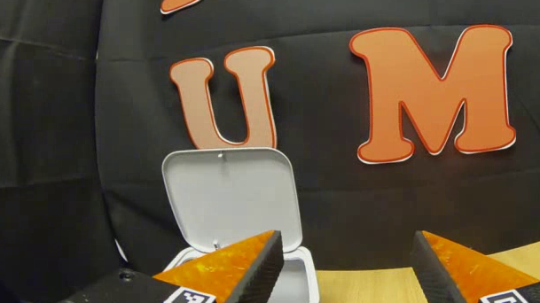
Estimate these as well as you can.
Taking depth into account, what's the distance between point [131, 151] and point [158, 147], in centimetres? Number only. 11.0
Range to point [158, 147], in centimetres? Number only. 85.3
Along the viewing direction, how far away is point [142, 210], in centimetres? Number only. 89.8
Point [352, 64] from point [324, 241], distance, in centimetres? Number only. 53.1
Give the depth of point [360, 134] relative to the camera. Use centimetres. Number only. 62.1
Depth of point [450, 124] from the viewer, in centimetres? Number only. 53.2
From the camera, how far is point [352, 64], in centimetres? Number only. 58.4
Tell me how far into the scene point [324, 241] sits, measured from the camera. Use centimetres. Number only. 73.9
